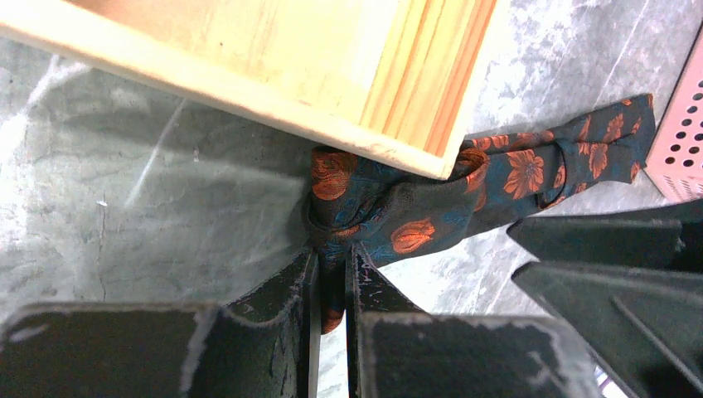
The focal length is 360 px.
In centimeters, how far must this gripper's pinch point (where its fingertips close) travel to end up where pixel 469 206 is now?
6.7

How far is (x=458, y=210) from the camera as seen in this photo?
0.167m

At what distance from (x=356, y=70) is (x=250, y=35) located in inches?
1.68

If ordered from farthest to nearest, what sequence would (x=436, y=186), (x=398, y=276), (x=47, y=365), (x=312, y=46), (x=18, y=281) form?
(x=398, y=276) → (x=436, y=186) → (x=312, y=46) → (x=18, y=281) → (x=47, y=365)

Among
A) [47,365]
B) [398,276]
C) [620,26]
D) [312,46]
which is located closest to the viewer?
[47,365]

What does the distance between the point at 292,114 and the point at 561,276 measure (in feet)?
0.421

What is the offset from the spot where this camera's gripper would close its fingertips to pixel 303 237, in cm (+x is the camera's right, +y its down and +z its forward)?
(-1.3, -0.2, -0.1)

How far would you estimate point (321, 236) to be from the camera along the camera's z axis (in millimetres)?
134

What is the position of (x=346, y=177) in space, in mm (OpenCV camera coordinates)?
(-2, -9, 133)

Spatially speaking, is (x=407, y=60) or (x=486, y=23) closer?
(x=486, y=23)

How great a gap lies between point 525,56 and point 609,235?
0.112m

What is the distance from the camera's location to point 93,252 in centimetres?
10.4

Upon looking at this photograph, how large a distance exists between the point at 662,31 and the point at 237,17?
416mm

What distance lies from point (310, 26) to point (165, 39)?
1.84 inches

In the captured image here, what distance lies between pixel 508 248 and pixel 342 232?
0.178 meters

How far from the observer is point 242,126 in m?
0.120

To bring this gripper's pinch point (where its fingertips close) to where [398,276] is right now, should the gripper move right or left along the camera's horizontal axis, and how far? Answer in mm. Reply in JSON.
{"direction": "right", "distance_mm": 32}

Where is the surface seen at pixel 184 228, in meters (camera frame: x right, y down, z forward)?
(-0.055, 0.009, 0.118)

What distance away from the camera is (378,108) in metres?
0.138

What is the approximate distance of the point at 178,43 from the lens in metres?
0.099

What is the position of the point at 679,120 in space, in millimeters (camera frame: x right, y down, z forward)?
(369, -91, 398)

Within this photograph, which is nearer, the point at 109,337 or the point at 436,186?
the point at 109,337

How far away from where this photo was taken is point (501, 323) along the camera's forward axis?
3.3cm

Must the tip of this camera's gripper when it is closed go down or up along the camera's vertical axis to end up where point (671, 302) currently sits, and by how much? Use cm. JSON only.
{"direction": "down", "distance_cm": 2.1}

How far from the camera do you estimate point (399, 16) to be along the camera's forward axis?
13.9cm

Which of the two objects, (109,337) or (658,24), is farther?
(658,24)

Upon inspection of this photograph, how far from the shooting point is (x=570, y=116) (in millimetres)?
267
